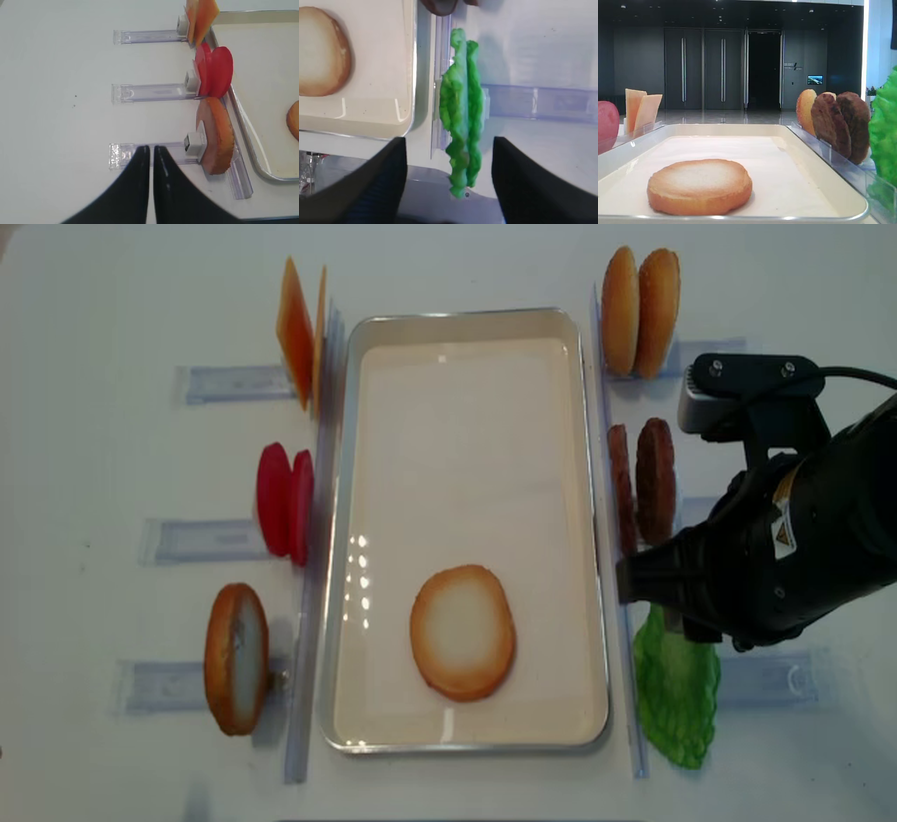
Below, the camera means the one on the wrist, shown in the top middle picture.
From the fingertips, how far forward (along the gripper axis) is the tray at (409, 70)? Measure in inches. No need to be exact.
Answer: Approximately 6 inches
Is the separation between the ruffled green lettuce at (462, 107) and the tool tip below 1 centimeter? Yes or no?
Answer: No
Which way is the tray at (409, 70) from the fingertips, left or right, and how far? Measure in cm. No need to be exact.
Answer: Left by 4 centimeters
